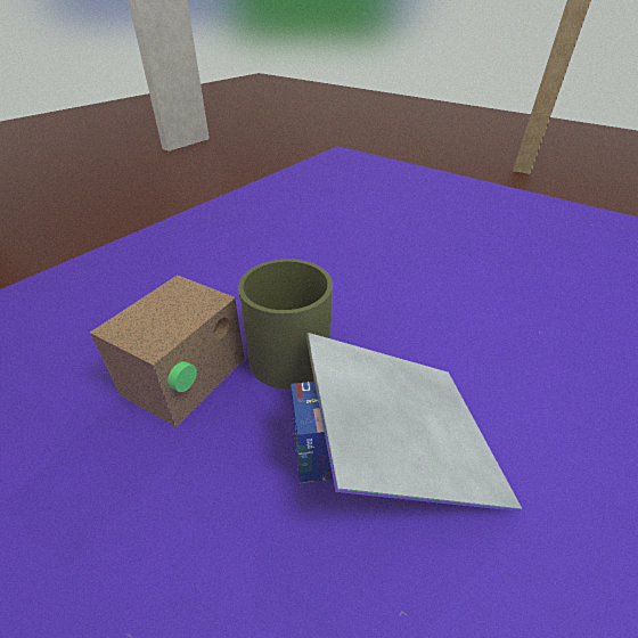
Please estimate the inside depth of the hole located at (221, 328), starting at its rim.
Roughly 0.012 m.

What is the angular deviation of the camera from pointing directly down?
Roughly 50°.

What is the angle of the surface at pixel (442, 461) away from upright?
Roughly 63°.

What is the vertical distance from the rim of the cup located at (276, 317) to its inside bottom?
Roughly 0.098 m.

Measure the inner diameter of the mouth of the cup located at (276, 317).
Roughly 0.080 m.

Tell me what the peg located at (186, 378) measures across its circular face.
Roughly 0.025 m.

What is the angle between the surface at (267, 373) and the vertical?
Roughly 1°.

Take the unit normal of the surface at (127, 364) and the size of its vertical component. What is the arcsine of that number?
Roughly 0°.

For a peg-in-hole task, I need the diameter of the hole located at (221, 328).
Roughly 0.023 m.

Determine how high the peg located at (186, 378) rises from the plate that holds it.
Roughly 0.009 m.

